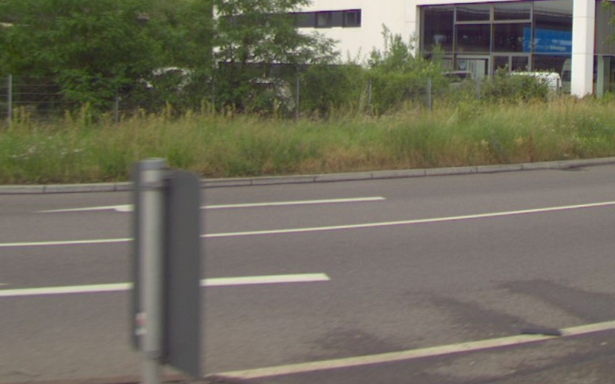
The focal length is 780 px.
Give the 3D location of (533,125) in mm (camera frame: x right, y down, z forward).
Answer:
(4785, -1328, 16201)

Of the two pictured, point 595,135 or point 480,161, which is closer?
point 480,161

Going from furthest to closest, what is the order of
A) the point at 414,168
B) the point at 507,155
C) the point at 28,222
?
the point at 507,155 > the point at 414,168 > the point at 28,222

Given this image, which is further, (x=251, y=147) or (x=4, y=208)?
(x=251, y=147)

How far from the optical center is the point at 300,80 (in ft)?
71.9

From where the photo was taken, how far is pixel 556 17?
66283 mm

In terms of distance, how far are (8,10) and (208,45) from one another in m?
4.87

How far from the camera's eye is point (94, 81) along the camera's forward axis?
19.2 m

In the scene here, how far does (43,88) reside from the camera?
23370mm

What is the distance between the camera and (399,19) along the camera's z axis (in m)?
51.1

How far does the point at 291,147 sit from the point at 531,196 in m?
4.73

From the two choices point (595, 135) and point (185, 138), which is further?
point (595, 135)

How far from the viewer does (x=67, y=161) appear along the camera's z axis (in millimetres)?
13372

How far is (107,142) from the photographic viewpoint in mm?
13925

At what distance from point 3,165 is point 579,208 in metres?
8.98

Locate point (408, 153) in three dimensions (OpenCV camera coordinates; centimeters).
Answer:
(190, -68, 1449)

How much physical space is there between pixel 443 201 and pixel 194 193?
370 cm

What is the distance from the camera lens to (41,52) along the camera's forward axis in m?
19.0

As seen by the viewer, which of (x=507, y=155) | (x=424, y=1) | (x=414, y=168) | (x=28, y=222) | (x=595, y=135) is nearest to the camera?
(x=28, y=222)

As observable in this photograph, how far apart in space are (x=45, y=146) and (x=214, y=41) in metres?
7.25

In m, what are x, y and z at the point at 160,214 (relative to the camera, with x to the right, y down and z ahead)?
(-1.79, 0.25, 9.82)

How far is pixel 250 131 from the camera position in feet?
46.2

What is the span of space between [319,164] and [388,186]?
1.83 metres
